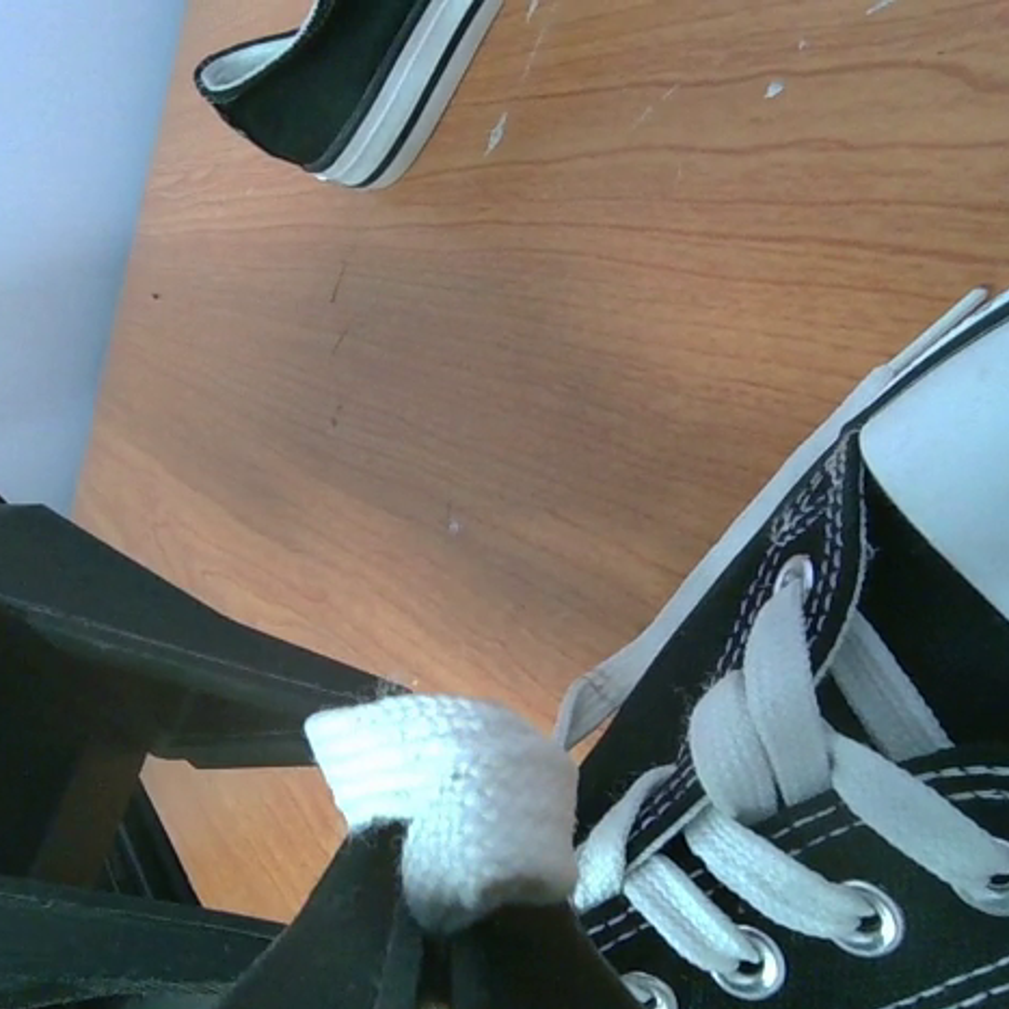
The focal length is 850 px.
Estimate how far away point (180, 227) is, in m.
0.52
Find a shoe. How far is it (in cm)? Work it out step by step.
Position in the image: (344, 96)
Endpoints: (202, 93), (452, 93)
Size in pixels = 452 - 202 = 250 px
Actual size ≈ 8.3 cm
Depth = focal length × actual size / size in pixels = 850 × 8.3 / 250 = 28.2 cm
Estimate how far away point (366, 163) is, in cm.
29.8
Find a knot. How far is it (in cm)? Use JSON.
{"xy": [485, 789], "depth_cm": 7.6}
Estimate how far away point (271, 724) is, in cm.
16.2
